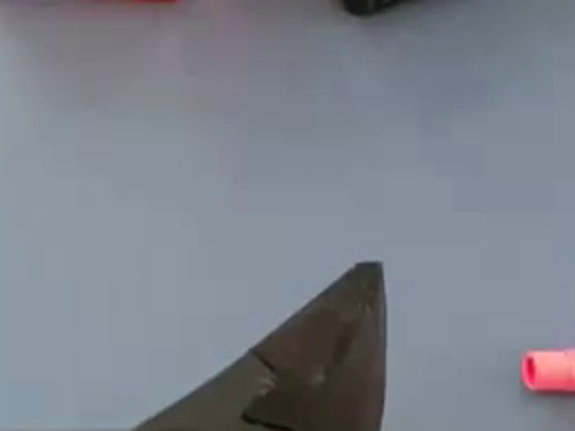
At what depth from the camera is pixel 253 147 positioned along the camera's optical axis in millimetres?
250

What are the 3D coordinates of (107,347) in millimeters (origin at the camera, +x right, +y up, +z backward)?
(-53, -39, -223)

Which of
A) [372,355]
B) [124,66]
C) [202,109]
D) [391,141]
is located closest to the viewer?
[372,355]

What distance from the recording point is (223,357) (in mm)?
213

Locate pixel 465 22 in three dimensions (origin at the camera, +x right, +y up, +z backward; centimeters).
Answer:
(7.0, 7.6, -26.0)

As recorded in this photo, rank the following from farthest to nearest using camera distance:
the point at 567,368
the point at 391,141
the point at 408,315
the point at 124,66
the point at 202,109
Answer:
the point at 124,66 → the point at 202,109 → the point at 391,141 → the point at 408,315 → the point at 567,368

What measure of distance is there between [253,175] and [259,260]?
1.32 inches

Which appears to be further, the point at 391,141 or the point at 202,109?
the point at 202,109

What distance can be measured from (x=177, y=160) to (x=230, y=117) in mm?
25

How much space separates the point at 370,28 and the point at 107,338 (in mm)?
147

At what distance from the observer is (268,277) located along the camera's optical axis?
0.731ft

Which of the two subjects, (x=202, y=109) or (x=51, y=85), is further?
(x=51, y=85)

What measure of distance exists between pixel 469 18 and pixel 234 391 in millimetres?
226

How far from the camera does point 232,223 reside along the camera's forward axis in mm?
236

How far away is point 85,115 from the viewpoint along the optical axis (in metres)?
0.28

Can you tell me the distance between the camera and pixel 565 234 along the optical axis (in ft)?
0.68

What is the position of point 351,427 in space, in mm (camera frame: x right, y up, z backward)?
(8, -25, -82)

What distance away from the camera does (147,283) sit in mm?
232

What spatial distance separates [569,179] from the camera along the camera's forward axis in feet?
0.71

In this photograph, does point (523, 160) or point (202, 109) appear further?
point (202, 109)

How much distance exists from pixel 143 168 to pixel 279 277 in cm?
6.9

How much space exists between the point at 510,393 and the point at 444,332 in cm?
2.6

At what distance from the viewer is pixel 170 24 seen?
0.29 metres
